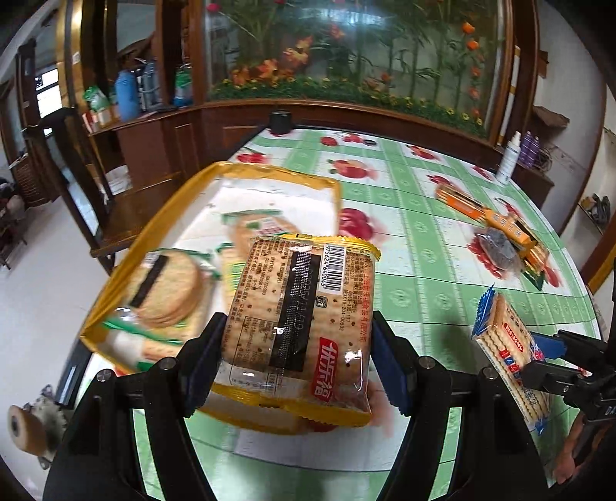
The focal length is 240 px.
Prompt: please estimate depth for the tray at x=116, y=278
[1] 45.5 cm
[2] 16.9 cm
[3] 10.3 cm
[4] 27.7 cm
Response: 2

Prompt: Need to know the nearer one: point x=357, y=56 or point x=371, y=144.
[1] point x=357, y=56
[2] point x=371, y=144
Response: 2

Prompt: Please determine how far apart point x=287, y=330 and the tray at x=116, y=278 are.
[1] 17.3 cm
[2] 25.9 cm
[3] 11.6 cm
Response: 1

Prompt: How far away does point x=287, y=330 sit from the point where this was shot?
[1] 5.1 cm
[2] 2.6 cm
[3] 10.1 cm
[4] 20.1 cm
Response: 3

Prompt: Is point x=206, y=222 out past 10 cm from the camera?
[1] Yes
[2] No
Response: 1

